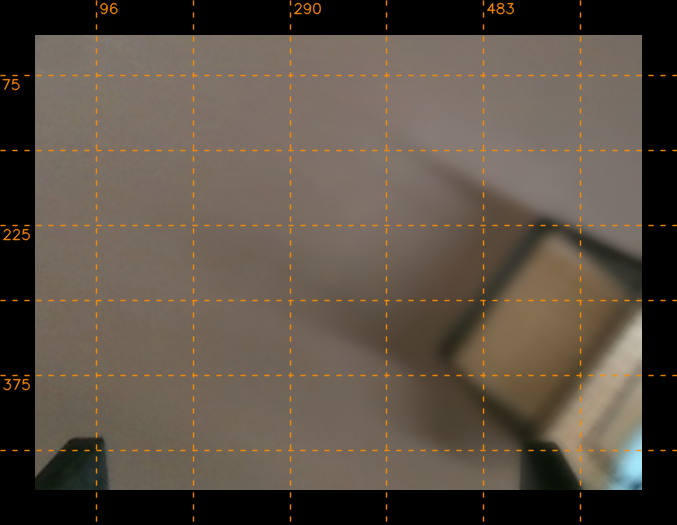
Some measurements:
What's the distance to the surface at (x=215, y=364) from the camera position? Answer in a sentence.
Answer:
Looking through the camera, the surface at (x=215, y=364) is about 596 mm away.
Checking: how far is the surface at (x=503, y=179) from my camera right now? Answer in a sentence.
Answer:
From where the picture was taken, the surface at (x=503, y=179) is about 611 mm away.
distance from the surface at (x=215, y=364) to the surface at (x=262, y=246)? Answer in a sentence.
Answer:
Taking depth into account, the surface at (x=215, y=364) and the surface at (x=262, y=246) are 108 mm apart.
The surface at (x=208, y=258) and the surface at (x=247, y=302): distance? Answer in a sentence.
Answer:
From the surface at (x=208, y=258) to the surface at (x=247, y=302) it is 50 mm.
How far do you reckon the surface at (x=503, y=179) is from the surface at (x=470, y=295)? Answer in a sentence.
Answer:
The 3D distance between the surface at (x=503, y=179) and the surface at (x=470, y=295) comes to 109 mm.
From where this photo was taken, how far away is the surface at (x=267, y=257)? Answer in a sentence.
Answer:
The picture puts the surface at (x=267, y=257) at a depth of 579 mm.
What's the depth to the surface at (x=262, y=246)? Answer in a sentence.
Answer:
The estimated depth of the surface at (x=262, y=246) from the camera is 575 mm.
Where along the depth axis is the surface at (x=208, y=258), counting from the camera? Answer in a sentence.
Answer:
The surface at (x=208, y=258) lies at roughly 567 mm from the camera.
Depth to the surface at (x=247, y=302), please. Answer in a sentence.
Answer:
The distance between the lens and the surface at (x=247, y=302) is 587 mm.
